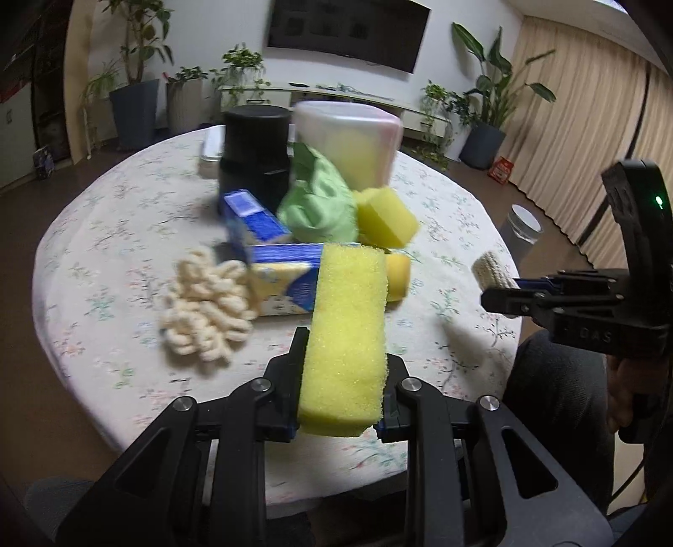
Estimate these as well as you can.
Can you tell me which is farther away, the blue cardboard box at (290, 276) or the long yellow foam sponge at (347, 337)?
The blue cardboard box.
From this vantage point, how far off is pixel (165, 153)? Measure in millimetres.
367 millimetres from the camera.
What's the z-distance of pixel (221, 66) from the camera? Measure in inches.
Maybe 53.8 inches.
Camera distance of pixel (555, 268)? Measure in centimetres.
Close to 141.0 centimetres.
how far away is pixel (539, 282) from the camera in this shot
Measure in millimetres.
It's roughly 154 millimetres from the lens.
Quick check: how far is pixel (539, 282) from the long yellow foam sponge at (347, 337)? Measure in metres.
I'd say 0.172 metres.
